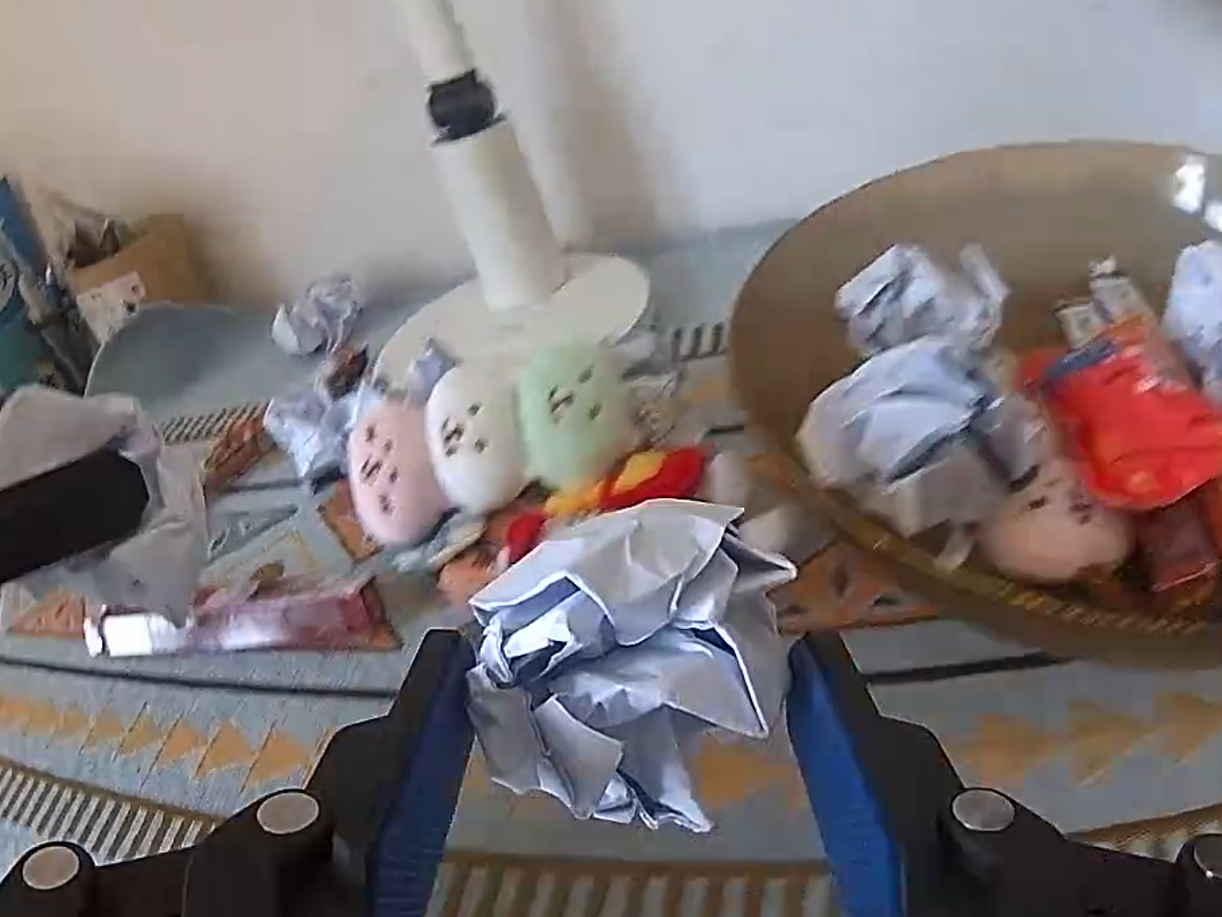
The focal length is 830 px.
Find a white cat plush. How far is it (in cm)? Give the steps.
Pixel: (477, 447)
Edge pixels: (460, 363), (488, 510)
Span in pixels = √((488 - 460)² + (510 - 363)²) = 150 px
Actual span ≈ 5.5 cm
Distance from the camera = focal length · actual span / span in pixels = 830 · 5.5 / 150 = 30.4 cm
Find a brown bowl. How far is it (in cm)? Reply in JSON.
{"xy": [1000, 204], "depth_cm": 32.8}
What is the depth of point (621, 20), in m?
0.422
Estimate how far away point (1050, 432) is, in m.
0.239
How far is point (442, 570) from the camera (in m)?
0.291
